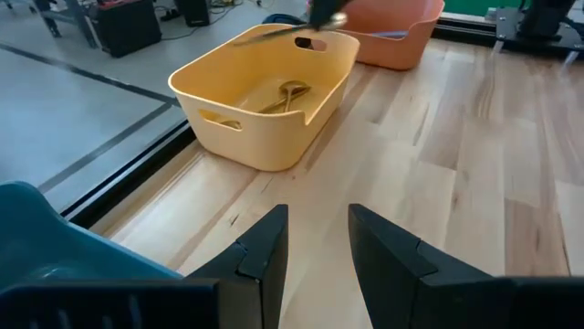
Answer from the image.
Query: How far away is the teal bin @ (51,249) from the hand's fingertips (inches)? Round it.
Result: 8 in
